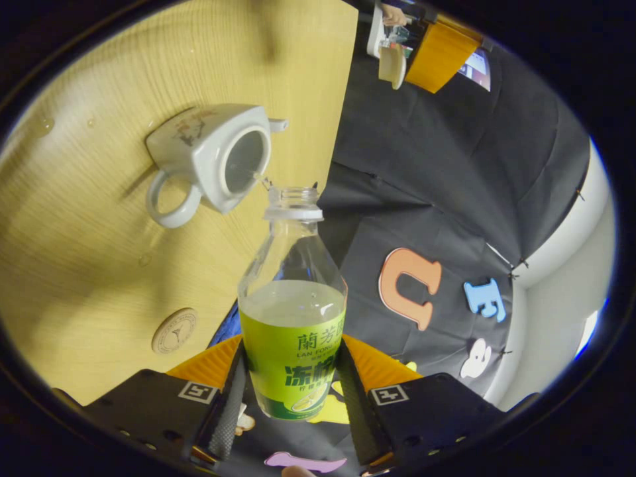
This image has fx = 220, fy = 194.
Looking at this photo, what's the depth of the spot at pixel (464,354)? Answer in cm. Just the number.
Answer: 58.6
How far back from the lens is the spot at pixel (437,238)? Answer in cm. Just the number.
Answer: 79.2
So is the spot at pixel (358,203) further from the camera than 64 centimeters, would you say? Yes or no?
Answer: Yes
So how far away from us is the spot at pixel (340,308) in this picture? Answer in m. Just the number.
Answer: 0.098
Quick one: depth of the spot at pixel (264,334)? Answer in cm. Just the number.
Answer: 8.9
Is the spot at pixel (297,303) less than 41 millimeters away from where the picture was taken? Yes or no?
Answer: No
